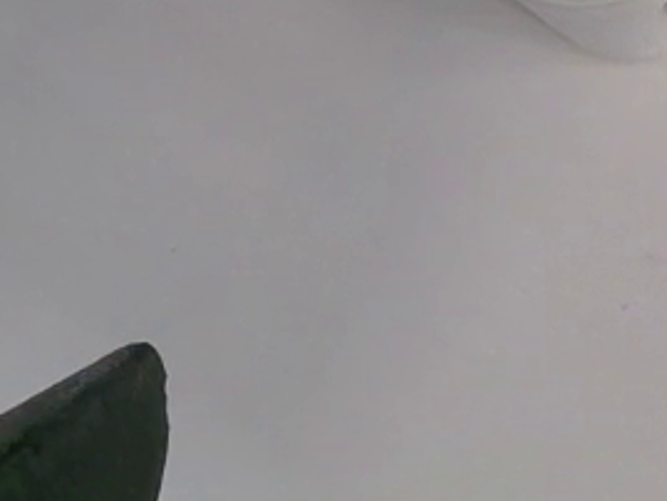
What depth would a depth sensor at the camera report for point (658,393) (meters)? Round it. 0.32 m
depth of point (100,16)
(in meters) Round it. 0.41 m
How far does point (308,75) lie from the point of view of this shot (meters)? Round it. 0.38 m
Tell me which of point (43,474) and point (427,83) sits nearer to the lens. Point (43,474)
